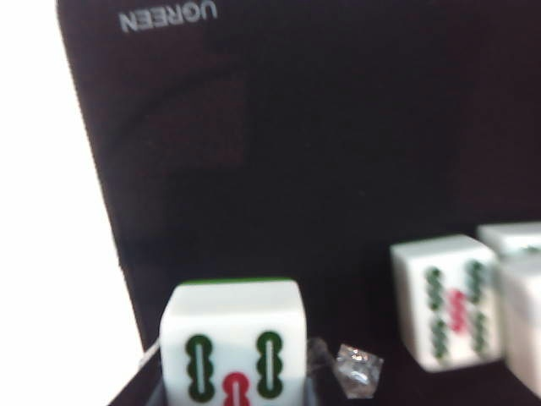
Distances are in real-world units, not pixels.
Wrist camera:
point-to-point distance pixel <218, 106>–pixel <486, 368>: 16.0 cm
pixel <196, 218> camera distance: 15.3 cm
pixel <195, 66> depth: 14.5 cm
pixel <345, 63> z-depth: 14.8 cm
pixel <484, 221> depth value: 15.9 cm
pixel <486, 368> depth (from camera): 16.9 cm
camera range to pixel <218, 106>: 14.8 cm
